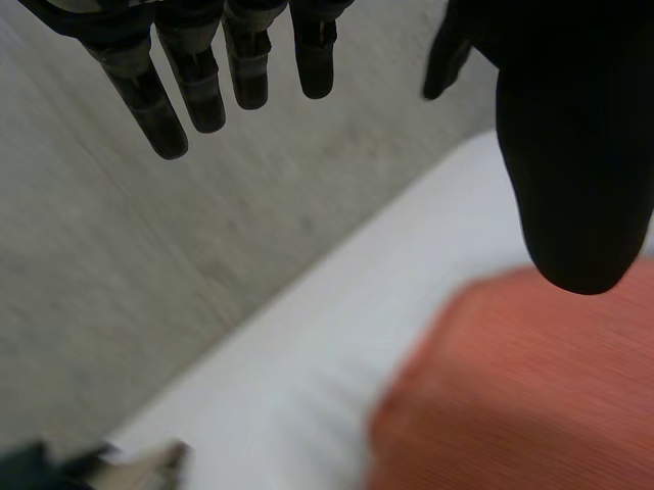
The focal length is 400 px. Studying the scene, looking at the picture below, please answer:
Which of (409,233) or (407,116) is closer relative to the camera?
(409,233)

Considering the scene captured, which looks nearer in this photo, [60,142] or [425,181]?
[60,142]

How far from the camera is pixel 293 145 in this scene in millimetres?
719

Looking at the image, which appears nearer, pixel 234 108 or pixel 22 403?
pixel 22 403

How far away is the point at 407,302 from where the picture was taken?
416mm

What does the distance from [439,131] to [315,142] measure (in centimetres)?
30.7

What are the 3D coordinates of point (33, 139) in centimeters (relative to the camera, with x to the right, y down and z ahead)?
(-40.4, -15.0, 54.4)

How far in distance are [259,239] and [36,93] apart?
374mm

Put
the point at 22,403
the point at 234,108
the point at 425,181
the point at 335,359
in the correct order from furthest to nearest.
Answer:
the point at 425,181, the point at 234,108, the point at 22,403, the point at 335,359

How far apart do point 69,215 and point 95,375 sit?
232 mm

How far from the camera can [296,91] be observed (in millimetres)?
722

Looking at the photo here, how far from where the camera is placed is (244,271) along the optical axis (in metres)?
0.677

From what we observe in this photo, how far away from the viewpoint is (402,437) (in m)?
0.258

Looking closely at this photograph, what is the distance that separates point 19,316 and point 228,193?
0.336 metres

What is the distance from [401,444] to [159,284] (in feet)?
1.571

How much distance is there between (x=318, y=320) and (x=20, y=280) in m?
0.406

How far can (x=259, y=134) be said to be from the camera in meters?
0.691

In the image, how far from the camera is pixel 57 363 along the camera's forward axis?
0.553m

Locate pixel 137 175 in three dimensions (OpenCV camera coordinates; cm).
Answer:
(-28.8, -11.1, 60.3)

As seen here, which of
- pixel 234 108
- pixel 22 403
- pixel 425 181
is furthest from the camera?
pixel 425 181

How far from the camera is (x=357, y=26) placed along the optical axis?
0.784 metres

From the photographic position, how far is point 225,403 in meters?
0.455

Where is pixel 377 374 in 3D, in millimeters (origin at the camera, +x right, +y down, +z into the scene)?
(42, 107, 339)
